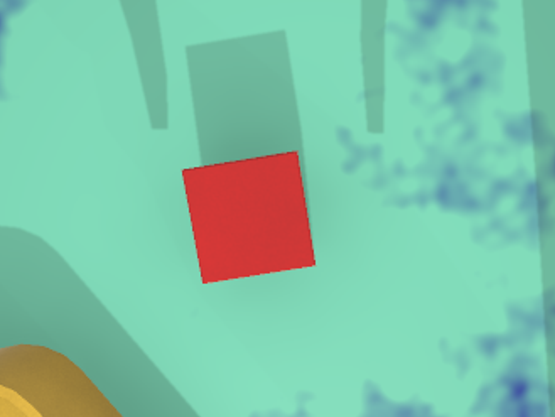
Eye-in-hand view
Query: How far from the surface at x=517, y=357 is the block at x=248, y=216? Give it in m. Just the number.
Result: 0.104
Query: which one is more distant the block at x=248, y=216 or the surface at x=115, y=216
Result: surface at x=115, y=216
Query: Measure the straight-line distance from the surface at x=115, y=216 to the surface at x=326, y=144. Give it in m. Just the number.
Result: 0.072
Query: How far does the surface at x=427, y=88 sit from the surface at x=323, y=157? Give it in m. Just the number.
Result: 0.040
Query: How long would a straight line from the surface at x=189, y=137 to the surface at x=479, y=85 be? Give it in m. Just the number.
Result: 0.094
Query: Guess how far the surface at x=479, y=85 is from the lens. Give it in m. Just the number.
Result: 0.173
